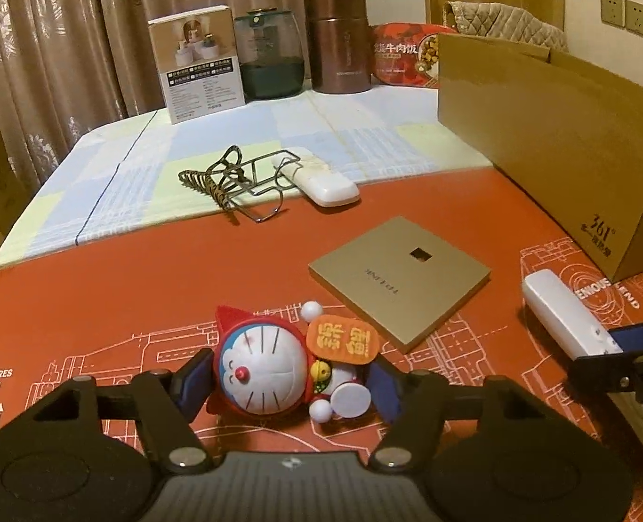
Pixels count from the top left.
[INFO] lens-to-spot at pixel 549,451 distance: 2.1 inches
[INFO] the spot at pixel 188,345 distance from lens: 7.6 inches
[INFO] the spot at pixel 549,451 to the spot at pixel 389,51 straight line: 26.8 inches
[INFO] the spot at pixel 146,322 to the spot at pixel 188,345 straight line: 1.6 inches
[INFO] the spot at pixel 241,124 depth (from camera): 18.7 inches
